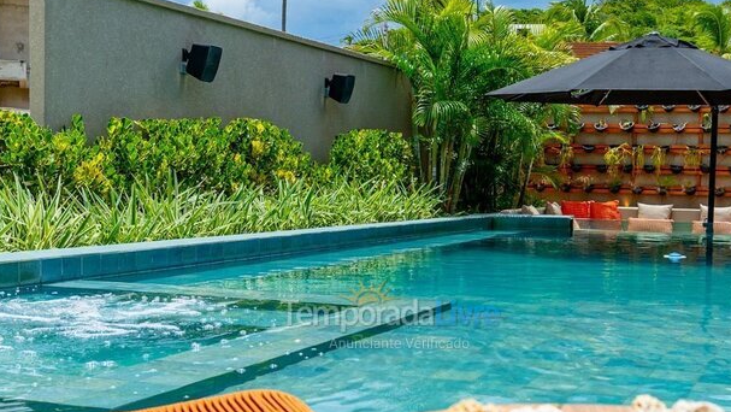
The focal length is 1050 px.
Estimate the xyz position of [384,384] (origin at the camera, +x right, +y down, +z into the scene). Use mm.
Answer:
(76, 702, 4094)

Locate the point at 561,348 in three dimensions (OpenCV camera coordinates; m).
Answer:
(0.95, 0.69, 5.03)

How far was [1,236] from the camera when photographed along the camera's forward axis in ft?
23.5

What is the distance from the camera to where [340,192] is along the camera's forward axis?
40.0 feet

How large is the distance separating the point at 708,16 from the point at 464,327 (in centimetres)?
2221

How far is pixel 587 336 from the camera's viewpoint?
5.43 metres

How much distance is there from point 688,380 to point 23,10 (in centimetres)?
2311

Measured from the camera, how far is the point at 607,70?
33.0 feet

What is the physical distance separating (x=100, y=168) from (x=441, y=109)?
5.82m

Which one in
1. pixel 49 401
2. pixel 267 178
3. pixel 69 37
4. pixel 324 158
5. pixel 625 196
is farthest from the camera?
pixel 625 196

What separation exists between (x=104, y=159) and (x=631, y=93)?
5.96 meters

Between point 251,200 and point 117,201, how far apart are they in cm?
180

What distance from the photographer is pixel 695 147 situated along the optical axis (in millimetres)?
17057

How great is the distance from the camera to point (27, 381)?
3967 millimetres

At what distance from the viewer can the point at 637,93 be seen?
11760mm

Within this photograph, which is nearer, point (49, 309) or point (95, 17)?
point (49, 309)

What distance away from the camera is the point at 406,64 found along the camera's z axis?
14.4 metres

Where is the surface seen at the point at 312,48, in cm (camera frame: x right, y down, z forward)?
(-68, -203, 1371)

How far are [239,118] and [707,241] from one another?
5153 millimetres

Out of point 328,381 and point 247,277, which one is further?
point 247,277

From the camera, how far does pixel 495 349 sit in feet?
16.2

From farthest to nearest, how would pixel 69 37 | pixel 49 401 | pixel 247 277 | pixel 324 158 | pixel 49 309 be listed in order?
pixel 324 158 → pixel 69 37 → pixel 247 277 → pixel 49 309 → pixel 49 401
